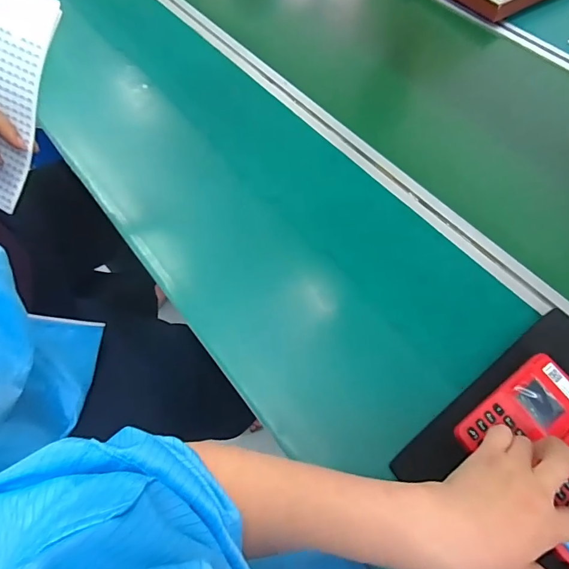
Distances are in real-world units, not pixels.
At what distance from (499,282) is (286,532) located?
13.36 inches

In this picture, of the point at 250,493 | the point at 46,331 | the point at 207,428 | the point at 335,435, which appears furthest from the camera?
the point at 207,428

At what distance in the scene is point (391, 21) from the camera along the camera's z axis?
1.376 metres

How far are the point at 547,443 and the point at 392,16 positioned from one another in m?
1.592

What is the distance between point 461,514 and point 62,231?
2.686 feet

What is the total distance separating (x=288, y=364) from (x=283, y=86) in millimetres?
430

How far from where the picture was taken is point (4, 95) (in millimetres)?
419

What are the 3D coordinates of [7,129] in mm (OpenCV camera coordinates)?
(-284, -165, 432)

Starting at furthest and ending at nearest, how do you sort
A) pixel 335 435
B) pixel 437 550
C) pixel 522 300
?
pixel 335 435
pixel 522 300
pixel 437 550

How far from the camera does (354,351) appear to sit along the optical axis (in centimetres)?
48.5

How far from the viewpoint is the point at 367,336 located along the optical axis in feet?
1.580

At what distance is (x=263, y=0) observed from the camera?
1.448 metres

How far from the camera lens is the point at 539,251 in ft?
2.743

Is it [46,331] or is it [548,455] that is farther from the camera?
[46,331]

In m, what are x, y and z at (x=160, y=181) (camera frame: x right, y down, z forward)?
(-0.161, -0.141, 0.535)

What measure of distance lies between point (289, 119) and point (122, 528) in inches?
20.54

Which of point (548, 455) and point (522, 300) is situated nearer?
point (548, 455)

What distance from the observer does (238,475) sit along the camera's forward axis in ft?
0.941

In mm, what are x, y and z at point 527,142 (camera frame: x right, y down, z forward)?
(535, -311, 757)

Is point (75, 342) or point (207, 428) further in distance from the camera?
point (207, 428)

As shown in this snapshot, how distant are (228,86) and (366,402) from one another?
1.716ft

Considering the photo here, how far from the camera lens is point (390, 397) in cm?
46.2

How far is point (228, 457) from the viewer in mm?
293
